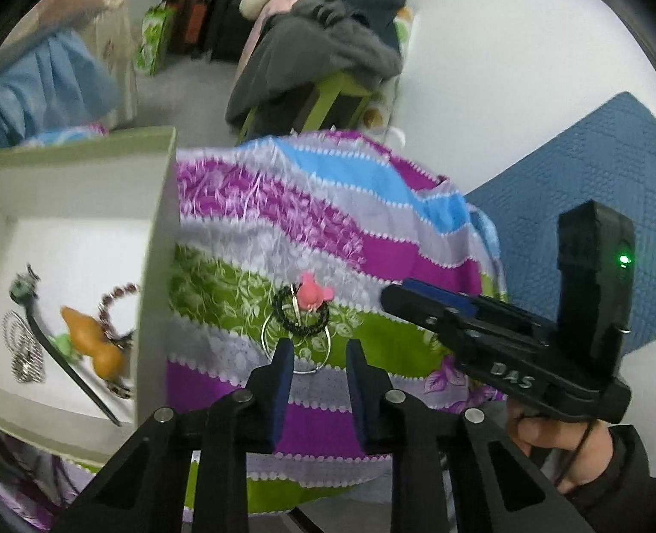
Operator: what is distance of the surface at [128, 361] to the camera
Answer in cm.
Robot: About 14.0 cm.
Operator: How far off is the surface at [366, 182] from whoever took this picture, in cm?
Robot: About 34.5 cm.
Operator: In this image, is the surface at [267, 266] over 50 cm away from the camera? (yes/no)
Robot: No.
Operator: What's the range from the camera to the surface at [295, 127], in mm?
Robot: About 724 mm.
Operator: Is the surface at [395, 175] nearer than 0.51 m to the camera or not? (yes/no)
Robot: Yes.
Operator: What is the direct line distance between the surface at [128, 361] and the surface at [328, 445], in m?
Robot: About 0.177 m.
